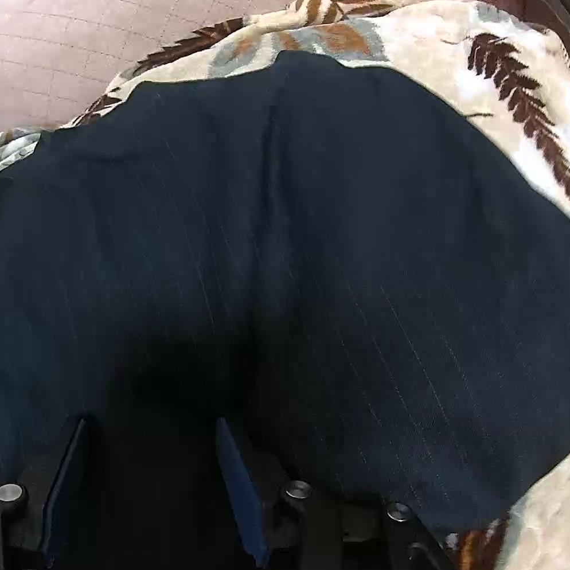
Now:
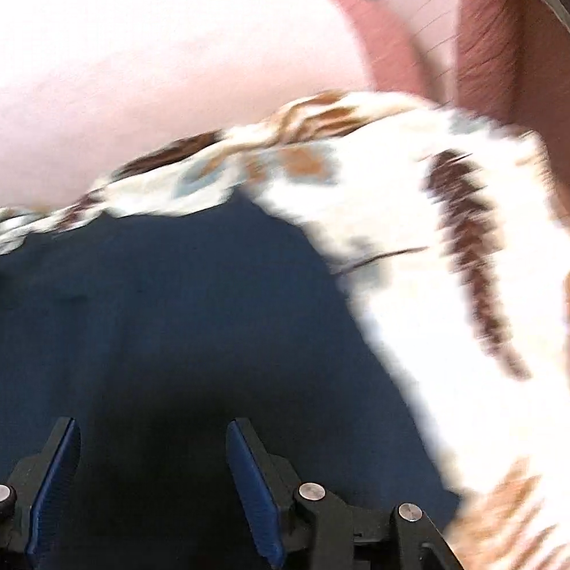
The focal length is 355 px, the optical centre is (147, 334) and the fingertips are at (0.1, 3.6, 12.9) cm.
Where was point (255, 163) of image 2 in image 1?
[292, 40]
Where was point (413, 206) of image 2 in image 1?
[465, 79]
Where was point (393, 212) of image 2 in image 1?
[449, 83]
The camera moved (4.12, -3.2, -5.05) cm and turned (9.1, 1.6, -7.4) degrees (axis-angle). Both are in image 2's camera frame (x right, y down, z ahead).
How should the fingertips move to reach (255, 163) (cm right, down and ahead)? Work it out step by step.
In image 1: (292, 40)
Lens distortion: too large to triangulate
Depth by eye ≈ 28.6 cm
Right of the camera ≈ 9.9 cm
Down from the camera ≈ -15.6 cm
Offset = (right, down, depth) - fingertips = (9.9, -15.6, 28.6) - (0.1, 3.6, 12.9) = (9.8, -19.2, 15.7) cm
Would closing now pinch that exact spot? no
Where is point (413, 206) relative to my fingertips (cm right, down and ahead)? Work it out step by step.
In image 1: (465, 79)
Lens distortion: too large to triangulate
Depth by eye ≈ 19.8 cm
Right of the camera ≈ 20.1 cm
Down from the camera ≈ -9.7 cm
Offset = (right, down, depth) - fingertips = (20.1, -9.7, 19.8) - (0.1, 3.6, 12.9) = (20.0, -13.3, 6.9) cm
Would closing now pinch that exact spot? no
